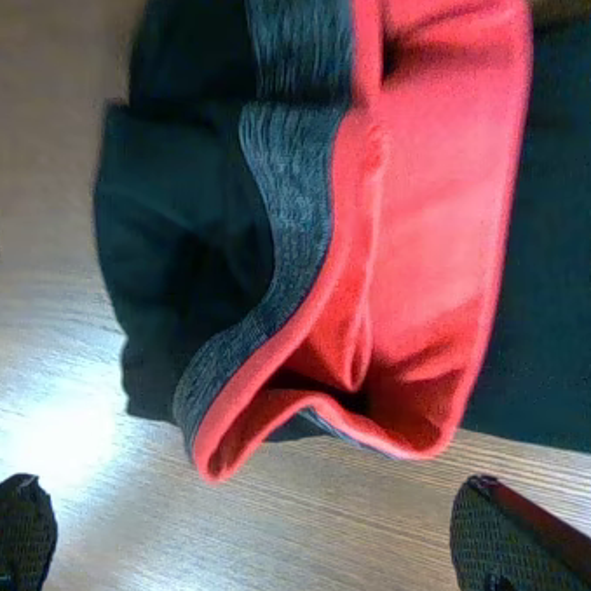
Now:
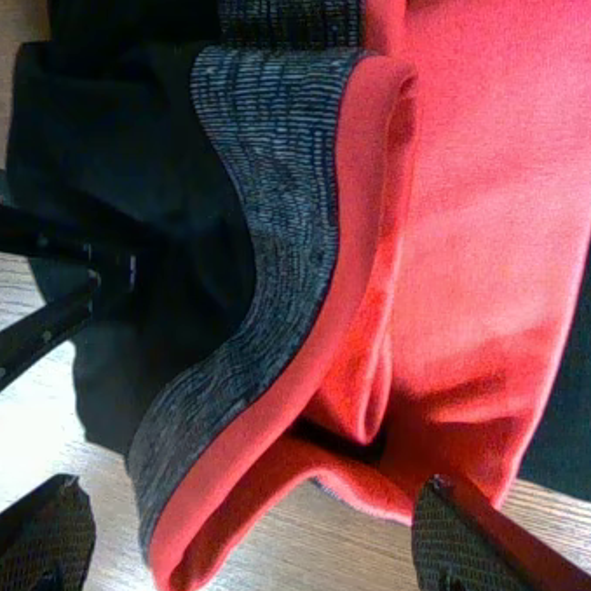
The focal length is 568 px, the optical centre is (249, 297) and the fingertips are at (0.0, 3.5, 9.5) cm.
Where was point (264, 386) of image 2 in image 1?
[280, 324]
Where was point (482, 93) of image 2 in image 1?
[427, 138]
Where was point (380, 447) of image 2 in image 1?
[366, 403]
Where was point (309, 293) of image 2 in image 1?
[312, 263]
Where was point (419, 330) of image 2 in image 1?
[390, 309]
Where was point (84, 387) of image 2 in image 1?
[131, 365]
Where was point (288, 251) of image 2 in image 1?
[298, 239]
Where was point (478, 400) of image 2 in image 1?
[433, 360]
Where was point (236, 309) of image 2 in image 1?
[259, 290]
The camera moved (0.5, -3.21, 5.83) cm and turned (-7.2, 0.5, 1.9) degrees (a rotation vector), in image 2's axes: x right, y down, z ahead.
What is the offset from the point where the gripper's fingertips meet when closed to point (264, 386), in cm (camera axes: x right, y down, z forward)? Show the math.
Same point in image 1: (280, 324)
Lens distortion: small
Without the rotation = (280, 324) rotated by (7.2, -0.5, -1.9) degrees = (275, 252)
Disparity in y = 252 - 386 = -134 px
Pixels from centre = 252 - 297 = -45 px
Depth = (focal length × move down - pixels from centre × move ahead) / disparity = (568 × (-3.21) - (-45) × 5.83) / (-134) = (-1823.28 - (-262.35)) / (-134) = -1560.93 / (-134) = 11.6 cm
Right of the camera = (x - centre x) × depth / focal length = (264 - 249) × 11.6 / 568 = 0.3 cm
Down from the camera = (y - centre y) × depth / focal length = (386 - 297) × 11.6 / 568 = 1.8 cm
Offset = (right, down, depth) - fingertips = (0.3, 1.8, 11.6) - (0.0, 3.5, 9.5) = (0.3, -1.7, 2.1) cm
Between the fingers? no
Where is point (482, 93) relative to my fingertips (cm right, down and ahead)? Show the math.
Same point in image 1: (427, 138)
Lens distortion: small
Without the rotation = (427, 138) rotated by (7.2, -0.5, -1.9) degrees = (423, 52)
Disparity in x = 423 - 482 = -59 px
Pixels from centre = 423 - 249 = 174 px
Depth = (focal length × move right - pixels from centre × move ahead) / disparity = (568 × 0.5 - 174 × 5.83) / (-59) = (284 - 1014.42) / (-59) = -730.42 / (-59) = 12.4 cm
Right of the camera = (x - centre x) × depth / focal length = (482 - 249) × 12.4 / 568 = 5.1 cm
Down from the camera = (y - centre y) × depth / focal length = (93 - 297) × 12.4 / 568 = -4.5 cm
Offset = (right, down, depth) - fingertips = (5.1, -4.5, 12.4) - (0.0, 3.5, 9.5) = (5.1, -8.0, 2.9) cm
Between the fingers? no
